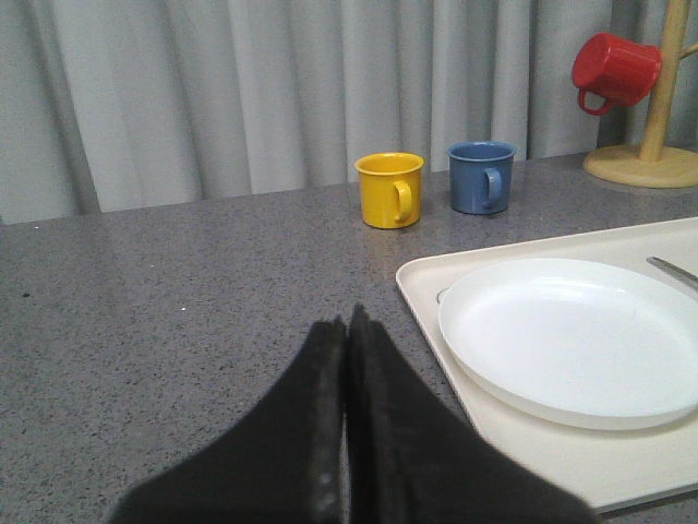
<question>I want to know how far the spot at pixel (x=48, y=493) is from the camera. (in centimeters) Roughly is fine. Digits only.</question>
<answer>30</answer>
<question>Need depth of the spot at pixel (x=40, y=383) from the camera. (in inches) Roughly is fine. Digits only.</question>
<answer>16</answer>
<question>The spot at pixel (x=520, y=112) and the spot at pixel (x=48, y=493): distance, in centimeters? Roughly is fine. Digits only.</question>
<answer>71</answer>
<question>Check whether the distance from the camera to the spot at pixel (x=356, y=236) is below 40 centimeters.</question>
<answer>no</answer>
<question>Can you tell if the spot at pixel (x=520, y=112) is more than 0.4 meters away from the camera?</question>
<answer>yes</answer>
